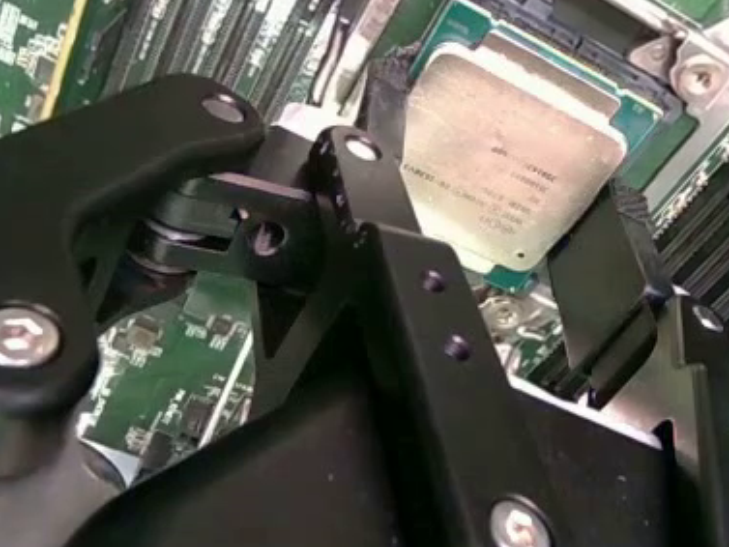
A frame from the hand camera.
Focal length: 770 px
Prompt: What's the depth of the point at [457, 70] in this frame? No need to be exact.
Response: 5 inches, roughly.

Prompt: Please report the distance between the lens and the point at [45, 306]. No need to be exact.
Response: 3 inches from the camera.

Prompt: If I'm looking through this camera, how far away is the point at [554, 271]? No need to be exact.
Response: 6 inches.

